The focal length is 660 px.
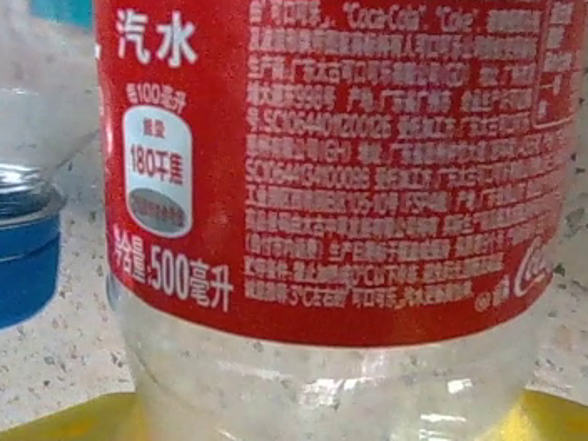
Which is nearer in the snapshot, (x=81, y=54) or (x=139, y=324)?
(x=139, y=324)

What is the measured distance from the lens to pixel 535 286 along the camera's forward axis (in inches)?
3.03

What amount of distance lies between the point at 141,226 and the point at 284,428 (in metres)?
0.028

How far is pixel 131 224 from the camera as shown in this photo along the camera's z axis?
0.072 m

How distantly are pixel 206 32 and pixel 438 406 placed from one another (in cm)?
4.9

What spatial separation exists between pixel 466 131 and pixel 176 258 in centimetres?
3.2

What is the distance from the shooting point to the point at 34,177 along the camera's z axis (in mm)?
122

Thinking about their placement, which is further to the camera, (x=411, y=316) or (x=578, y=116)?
(x=578, y=116)

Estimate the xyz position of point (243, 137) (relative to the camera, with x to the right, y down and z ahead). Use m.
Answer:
(-0.005, -0.008, 0.061)

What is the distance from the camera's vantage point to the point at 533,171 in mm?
68

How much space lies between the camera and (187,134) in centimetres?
6.3

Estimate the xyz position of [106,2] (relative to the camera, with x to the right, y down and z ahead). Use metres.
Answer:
(-0.019, -0.023, 0.067)

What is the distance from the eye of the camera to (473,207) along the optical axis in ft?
0.214

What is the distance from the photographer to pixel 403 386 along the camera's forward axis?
72mm

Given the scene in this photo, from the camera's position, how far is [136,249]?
0.073 m

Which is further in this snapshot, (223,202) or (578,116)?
(578,116)

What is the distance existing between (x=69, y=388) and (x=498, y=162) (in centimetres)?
14.1

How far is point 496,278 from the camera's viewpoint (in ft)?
0.230

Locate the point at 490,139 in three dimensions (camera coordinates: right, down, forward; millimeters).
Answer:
(19, -8, 63)
